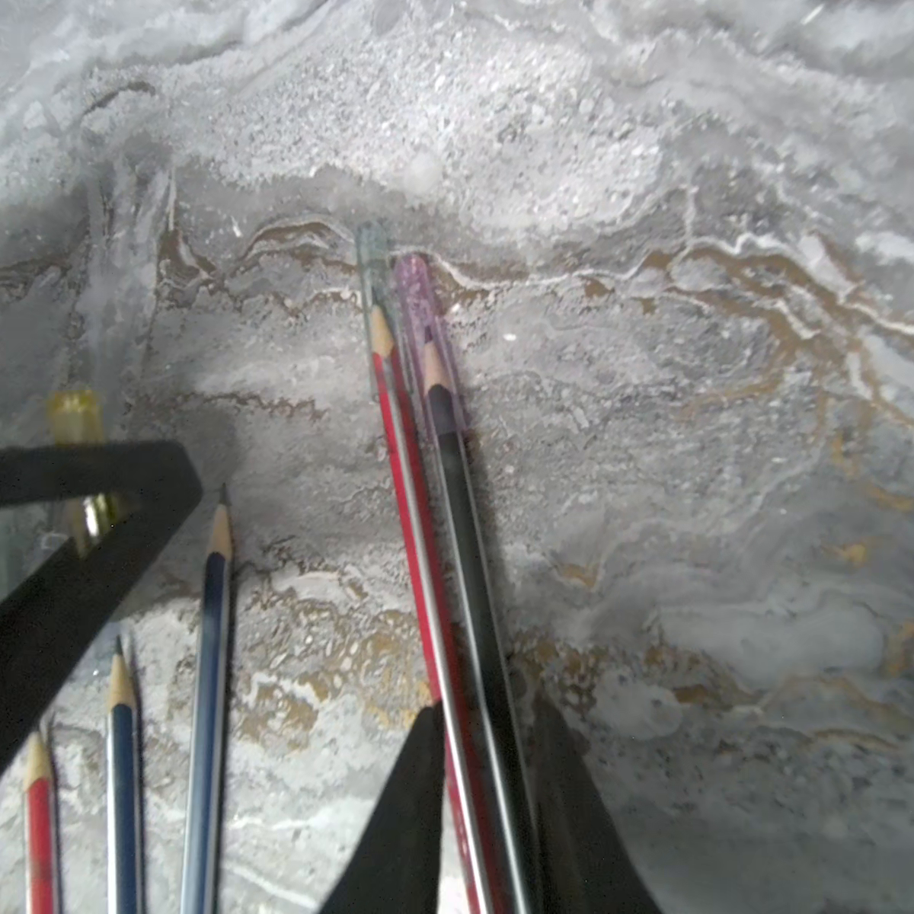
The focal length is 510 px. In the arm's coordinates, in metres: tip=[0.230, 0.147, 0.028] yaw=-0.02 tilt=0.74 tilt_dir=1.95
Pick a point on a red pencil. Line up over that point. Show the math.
Red pencil: pixel (38, 810)
Going straight down, the gripper lands at: (526, 712)
Gap right in the picture ≈ -0.152 m
Gap up in the picture ≈ -0.039 m
Picture right, in the arm's axes = (cos(yaw), sin(yaw)) = (cos(-0.02), sin(-0.02)) = (1.000, -0.020)
Picture up, in the arm's axes = (-sin(yaw), cos(yaw)) = (0.020, 1.000)
Move = gap right * picture right + gap up * picture up = -0.152 * (1.000, -0.020) + (-0.039) * (0.020, 1.000) = (-0.153, -0.036) m
New position = tip + move = (0.230, 0.147) + (-0.153, -0.036) = (0.077, 0.111) m
Distance to move = sqrt((-0.153)^2 + (-0.036)^2) = 0.157 m
Already lined up (within 0.02 m)? 0.157 >= 0.02, so no
